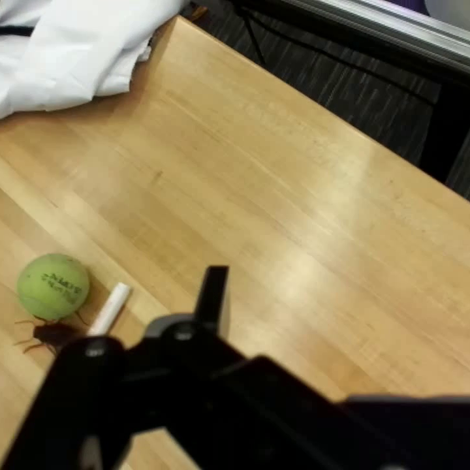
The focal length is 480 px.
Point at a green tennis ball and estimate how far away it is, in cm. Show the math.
Pixel: (53, 281)
Endpoints: (30, 263), (76, 309)
Size in pixels = sqrt((76 - 30)**2 + (309 - 263)**2) = 65 px
True size ~ 6.1 cm
Depth = focal length * true size / size in pixels = 480 * 6.1 / 65 = 45.0 cm
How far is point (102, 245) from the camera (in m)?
0.508
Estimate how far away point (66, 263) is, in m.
0.459
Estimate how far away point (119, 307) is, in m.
0.476
